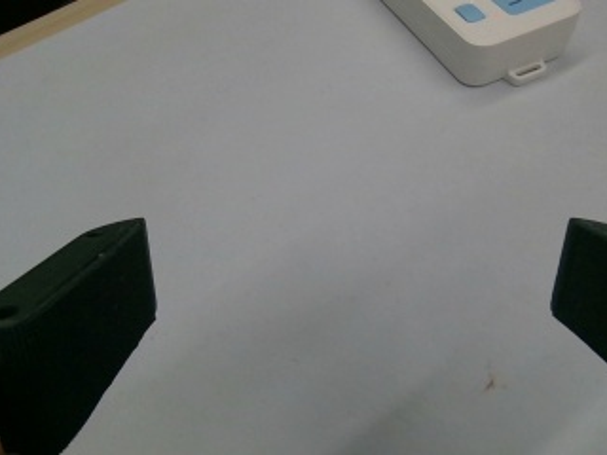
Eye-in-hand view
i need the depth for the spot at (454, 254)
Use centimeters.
The estimated depth of the spot at (454, 254) from the camera is 18.7 centimeters.

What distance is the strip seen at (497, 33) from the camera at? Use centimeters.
Relative to the camera, the strip seen at (497, 33) sits at a depth of 22.0 centimeters.

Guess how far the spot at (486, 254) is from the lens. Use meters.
The spot at (486, 254) sits 0.184 meters from the camera.

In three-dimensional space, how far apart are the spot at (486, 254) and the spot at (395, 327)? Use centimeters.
The spot at (395, 327) lies at a distance from the spot at (486, 254) of about 5.4 centimeters.

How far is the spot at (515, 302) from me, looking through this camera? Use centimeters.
The camera is separated from the spot at (515, 302) by 17.0 centimeters.

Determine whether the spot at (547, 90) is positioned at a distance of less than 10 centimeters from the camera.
no

